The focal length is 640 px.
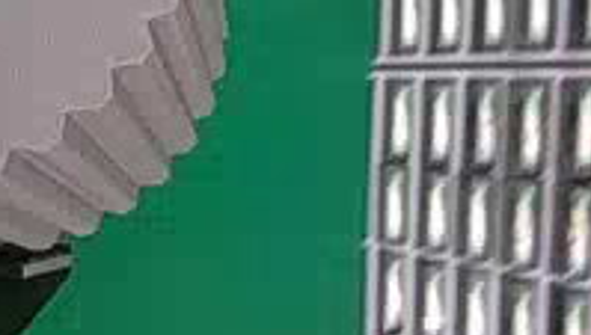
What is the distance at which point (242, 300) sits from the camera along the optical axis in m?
0.509

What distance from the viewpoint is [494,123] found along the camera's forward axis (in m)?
0.522

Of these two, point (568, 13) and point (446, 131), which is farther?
point (446, 131)

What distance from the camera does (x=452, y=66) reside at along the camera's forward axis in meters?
0.550

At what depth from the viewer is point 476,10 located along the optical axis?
535mm

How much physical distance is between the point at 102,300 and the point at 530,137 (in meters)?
0.337

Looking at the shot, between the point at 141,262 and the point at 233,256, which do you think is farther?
the point at 233,256

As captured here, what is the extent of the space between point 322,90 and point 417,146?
0.099 m

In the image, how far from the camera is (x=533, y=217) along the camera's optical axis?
0.497 m

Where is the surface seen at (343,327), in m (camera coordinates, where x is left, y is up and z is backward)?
(-0.046, -0.152, -0.604)

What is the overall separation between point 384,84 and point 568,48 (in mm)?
172

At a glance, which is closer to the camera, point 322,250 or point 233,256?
point 233,256

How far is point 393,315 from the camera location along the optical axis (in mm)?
600

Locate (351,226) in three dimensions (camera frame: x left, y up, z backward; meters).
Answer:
(-0.054, -0.056, -0.603)

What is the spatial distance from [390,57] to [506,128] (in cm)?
13.8

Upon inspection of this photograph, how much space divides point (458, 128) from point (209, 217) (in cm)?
22.3

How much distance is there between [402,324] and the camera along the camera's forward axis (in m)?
0.593

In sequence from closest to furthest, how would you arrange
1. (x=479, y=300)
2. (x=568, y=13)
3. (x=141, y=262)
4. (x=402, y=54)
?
1. (x=141, y=262)
2. (x=568, y=13)
3. (x=479, y=300)
4. (x=402, y=54)

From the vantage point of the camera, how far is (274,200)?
526mm

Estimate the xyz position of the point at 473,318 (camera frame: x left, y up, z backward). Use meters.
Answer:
(-0.154, -0.131, -0.544)

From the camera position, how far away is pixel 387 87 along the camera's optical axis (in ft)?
1.950

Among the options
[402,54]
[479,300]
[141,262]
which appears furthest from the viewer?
[402,54]
